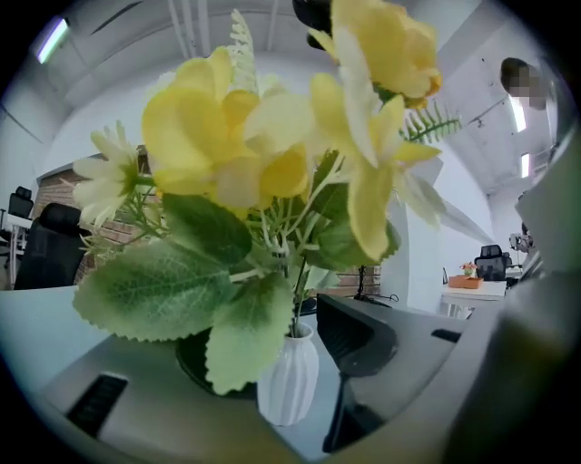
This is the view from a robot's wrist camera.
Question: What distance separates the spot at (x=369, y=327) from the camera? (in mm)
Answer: 46 mm

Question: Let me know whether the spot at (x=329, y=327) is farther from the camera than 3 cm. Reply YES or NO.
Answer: YES

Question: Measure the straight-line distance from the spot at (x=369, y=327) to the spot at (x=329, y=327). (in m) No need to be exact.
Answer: 0.04 m

